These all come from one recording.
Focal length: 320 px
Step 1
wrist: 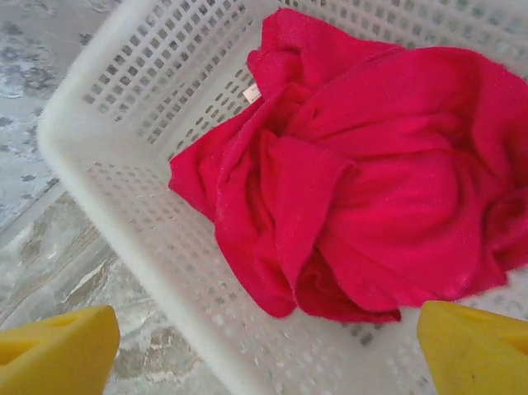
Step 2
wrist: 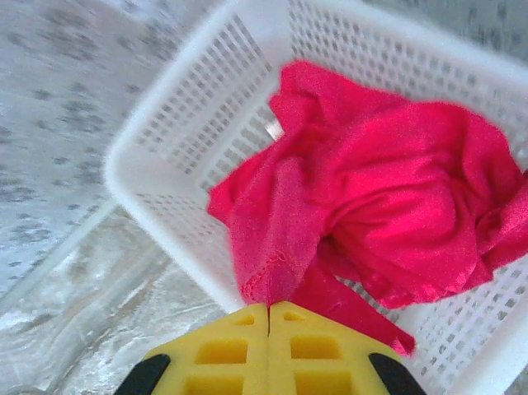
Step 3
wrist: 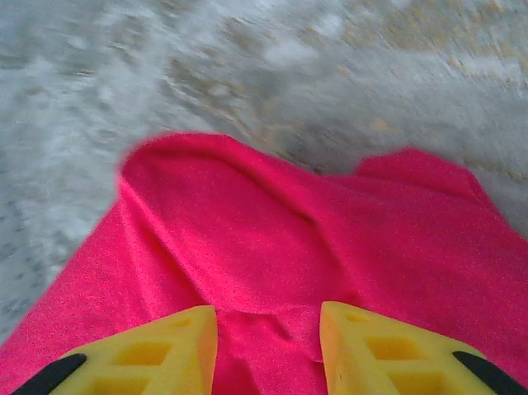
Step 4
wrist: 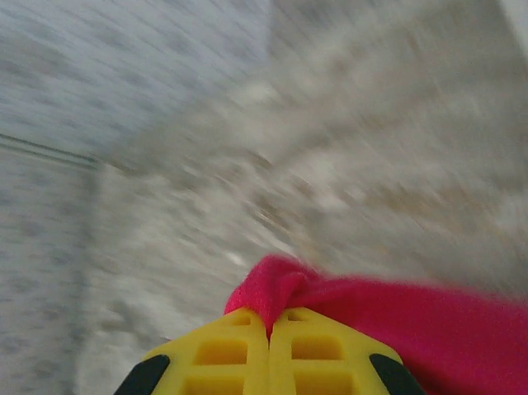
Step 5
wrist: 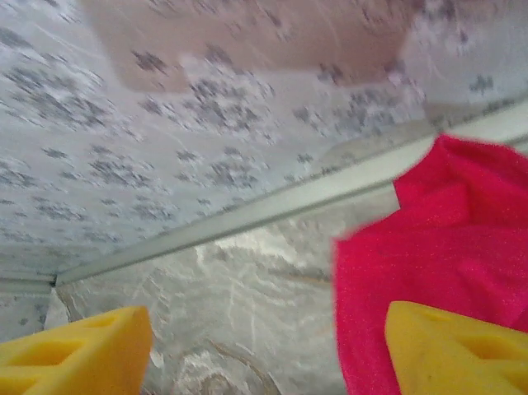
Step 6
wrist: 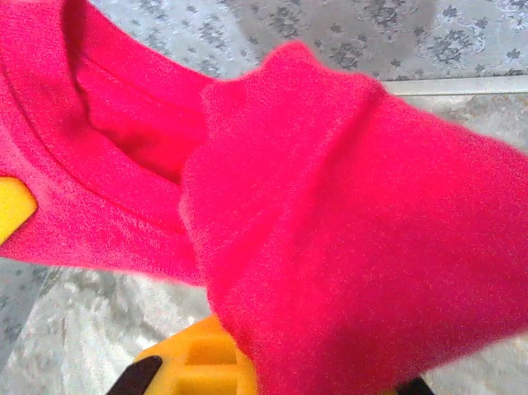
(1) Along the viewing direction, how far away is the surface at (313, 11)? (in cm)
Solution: About 35.5 centimeters.
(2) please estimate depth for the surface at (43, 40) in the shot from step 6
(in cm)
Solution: About 11.8 centimeters.
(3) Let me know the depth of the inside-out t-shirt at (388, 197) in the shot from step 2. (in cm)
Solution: About 23.2 centimeters.
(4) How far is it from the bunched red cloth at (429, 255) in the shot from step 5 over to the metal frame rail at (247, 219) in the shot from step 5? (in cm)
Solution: About 15.4 centimeters.
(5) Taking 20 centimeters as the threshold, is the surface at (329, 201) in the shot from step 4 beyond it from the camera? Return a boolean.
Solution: True
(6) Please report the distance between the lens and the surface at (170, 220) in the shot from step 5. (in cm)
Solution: About 34.5 centimeters.
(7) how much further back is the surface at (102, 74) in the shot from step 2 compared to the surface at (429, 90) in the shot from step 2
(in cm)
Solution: About 5.7 centimeters.
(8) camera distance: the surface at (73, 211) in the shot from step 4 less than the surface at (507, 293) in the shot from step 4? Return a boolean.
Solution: False
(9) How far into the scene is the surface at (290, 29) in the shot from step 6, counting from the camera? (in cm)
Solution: About 38.8 centimeters.
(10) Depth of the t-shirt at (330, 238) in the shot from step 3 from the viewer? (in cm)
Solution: About 16.3 centimeters.
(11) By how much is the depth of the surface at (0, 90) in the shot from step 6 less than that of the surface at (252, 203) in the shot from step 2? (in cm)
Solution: 17.6 centimeters.
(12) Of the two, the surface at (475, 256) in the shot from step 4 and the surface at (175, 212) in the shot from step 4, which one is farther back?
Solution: The surface at (175, 212) in the shot from step 4.
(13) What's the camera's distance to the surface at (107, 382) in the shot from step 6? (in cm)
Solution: About 44.4 centimeters.
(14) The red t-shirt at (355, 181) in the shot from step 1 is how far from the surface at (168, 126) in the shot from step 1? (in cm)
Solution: About 21.8 centimeters.
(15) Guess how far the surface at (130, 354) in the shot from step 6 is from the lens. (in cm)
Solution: About 44.2 centimeters.
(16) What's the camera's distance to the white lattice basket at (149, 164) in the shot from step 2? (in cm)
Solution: About 33.3 centimeters.
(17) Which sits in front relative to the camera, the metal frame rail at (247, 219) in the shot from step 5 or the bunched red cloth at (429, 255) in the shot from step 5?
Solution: The bunched red cloth.
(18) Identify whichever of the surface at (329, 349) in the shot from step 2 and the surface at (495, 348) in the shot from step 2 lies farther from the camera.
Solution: The surface at (495, 348) in the shot from step 2.
